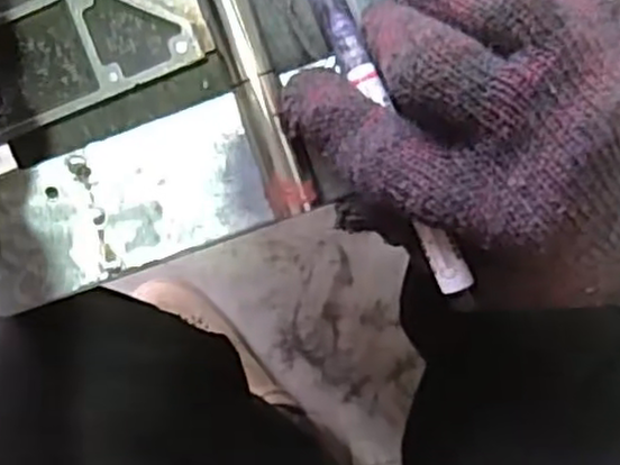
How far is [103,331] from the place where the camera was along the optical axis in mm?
332

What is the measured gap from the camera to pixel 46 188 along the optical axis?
281 mm

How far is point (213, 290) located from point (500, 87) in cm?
51.2

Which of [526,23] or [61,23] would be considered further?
[61,23]

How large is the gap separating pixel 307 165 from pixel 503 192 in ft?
0.233

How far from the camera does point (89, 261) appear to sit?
287 millimetres

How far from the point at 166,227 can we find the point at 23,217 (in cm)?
5.5

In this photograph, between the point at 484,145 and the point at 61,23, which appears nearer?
the point at 484,145

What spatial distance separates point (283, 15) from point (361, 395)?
1.635 ft

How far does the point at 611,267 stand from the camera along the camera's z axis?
0.272 meters

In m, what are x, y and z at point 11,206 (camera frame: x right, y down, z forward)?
(-0.114, -0.010, 0.282)

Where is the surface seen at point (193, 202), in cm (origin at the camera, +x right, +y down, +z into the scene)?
(-4.4, -1.1, 28.8)

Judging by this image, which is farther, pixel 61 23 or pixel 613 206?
pixel 61 23

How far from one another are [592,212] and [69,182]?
179mm

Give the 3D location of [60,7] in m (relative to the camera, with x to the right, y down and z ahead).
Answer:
(-0.095, -0.086, 0.279)

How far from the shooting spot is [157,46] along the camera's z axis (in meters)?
0.281

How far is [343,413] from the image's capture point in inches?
28.87

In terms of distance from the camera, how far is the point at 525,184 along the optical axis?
0.795 ft

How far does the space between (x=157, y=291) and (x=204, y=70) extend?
1.380 feet

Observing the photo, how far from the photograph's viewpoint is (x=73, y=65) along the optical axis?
0.930ft

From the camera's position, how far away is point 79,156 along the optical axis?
0.926ft
